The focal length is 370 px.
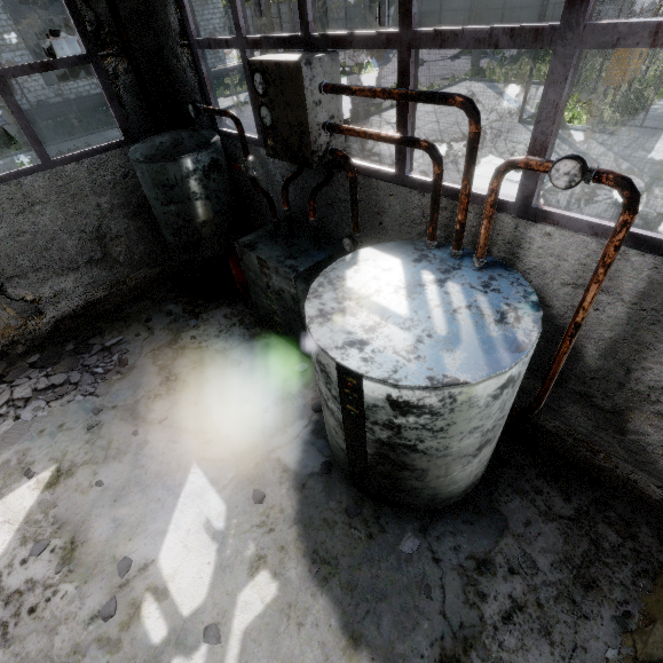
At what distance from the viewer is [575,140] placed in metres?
11.8

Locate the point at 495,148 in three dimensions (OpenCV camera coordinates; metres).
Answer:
(5.32, -5.95, 11.96)

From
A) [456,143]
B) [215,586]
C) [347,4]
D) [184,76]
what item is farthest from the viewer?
[347,4]

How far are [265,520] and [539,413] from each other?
332 cm

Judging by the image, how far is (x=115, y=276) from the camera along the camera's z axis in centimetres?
712

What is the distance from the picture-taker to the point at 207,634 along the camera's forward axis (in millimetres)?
3345

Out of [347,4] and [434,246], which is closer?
[434,246]

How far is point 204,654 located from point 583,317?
4.39m

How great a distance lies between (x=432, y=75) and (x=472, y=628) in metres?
26.1

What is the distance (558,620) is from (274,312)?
15.6ft

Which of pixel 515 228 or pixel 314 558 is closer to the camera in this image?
pixel 515 228

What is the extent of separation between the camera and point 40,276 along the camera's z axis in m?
6.27

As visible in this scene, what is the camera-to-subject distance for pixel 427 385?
2.54m

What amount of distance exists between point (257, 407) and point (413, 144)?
3795mm

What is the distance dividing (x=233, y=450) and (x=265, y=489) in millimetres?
718

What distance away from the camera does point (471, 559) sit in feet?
11.9

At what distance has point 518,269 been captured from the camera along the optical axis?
3.46 m

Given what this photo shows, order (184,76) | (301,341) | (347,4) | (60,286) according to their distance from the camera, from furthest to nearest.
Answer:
(347,4)
(60,286)
(184,76)
(301,341)

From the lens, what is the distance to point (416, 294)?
3271mm

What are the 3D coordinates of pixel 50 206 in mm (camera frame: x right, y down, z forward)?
(-4604, -2047, 5937)

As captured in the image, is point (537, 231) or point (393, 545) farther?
point (393, 545)

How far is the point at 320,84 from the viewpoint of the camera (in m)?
3.70

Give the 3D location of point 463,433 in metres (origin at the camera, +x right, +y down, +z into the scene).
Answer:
(1.06, 0.82, 2.98)
